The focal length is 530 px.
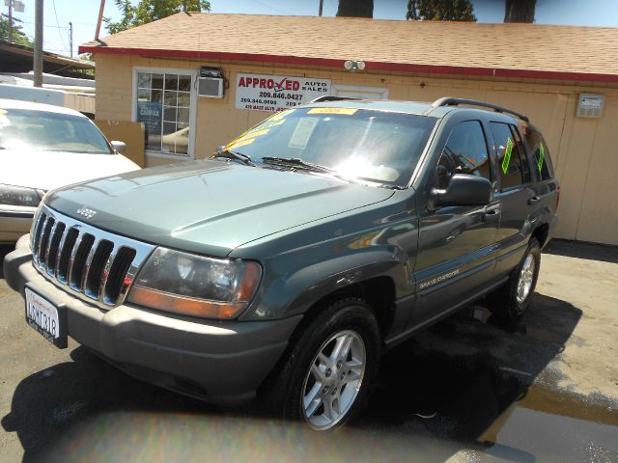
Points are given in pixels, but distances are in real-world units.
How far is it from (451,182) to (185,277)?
63.5 inches

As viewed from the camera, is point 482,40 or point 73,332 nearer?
point 73,332

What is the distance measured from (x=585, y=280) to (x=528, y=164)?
281 cm

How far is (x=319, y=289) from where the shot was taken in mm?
2330

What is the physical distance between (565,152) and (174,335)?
849cm

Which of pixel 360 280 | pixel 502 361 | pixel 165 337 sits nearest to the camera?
pixel 165 337

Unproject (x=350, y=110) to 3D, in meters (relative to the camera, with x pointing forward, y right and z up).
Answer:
(3.69, 0.29, 0.84)

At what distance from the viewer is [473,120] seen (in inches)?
148

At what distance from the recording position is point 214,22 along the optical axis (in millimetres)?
13055

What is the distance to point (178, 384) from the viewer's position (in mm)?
2236

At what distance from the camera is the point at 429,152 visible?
3.17 metres

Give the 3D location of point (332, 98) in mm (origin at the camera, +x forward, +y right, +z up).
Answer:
(4543, 203, 1138)

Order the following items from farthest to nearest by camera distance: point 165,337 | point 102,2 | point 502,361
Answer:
point 102,2 > point 502,361 > point 165,337

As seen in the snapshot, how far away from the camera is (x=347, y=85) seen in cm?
988

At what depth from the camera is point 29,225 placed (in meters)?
4.73

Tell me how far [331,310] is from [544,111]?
25.7 feet

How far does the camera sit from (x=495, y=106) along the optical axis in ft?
14.6

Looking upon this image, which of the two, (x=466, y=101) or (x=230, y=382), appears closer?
(x=230, y=382)

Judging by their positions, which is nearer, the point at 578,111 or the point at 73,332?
the point at 73,332

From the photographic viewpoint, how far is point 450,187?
300 cm

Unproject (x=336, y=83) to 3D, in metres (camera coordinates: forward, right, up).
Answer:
(9.93, 0.52, 2.78)

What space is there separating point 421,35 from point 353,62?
9.83 feet

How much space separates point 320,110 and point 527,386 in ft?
7.89
